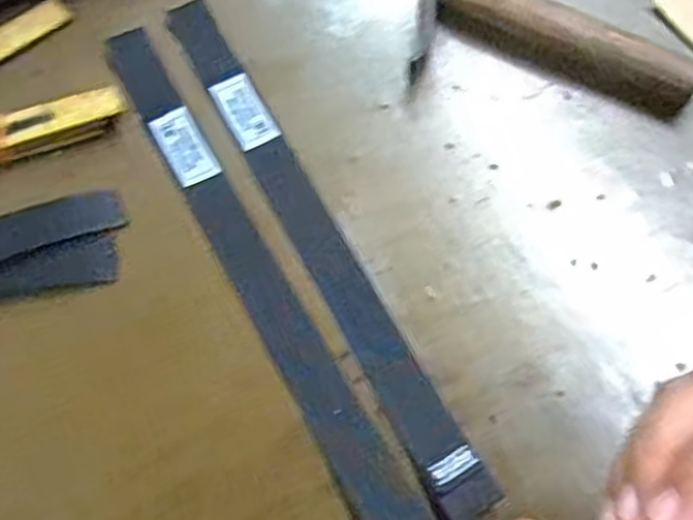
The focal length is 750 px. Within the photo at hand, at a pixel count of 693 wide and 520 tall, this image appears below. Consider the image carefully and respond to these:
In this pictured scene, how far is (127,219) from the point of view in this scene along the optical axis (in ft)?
1.32

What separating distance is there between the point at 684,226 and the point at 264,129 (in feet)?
0.76

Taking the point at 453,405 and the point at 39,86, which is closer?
the point at 453,405

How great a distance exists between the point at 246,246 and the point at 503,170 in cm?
14.5

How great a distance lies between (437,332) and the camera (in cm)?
37.0

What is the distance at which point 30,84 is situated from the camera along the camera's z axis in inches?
16.94

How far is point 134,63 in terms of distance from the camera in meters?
0.44

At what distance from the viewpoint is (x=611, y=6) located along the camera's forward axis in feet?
1.46

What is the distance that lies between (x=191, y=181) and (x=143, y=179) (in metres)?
0.03

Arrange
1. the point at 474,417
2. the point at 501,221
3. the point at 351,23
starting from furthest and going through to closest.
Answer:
1. the point at 351,23
2. the point at 501,221
3. the point at 474,417

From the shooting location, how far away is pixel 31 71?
43.4 cm

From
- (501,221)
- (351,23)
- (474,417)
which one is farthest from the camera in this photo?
(351,23)

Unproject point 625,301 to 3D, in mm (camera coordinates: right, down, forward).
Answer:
(140, 21, 374)

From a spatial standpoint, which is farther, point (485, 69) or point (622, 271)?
point (485, 69)

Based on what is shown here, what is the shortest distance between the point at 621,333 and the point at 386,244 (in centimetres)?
12.5

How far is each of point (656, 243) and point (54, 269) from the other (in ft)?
1.02

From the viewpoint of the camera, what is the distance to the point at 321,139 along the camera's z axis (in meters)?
0.42

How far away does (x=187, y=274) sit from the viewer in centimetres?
39.1

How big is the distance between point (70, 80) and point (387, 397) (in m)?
0.25

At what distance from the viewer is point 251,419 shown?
35.8cm

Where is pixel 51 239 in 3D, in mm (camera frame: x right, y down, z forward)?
(-153, -11, 397)

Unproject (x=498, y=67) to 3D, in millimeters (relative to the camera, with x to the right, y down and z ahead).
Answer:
(86, -109, 425)
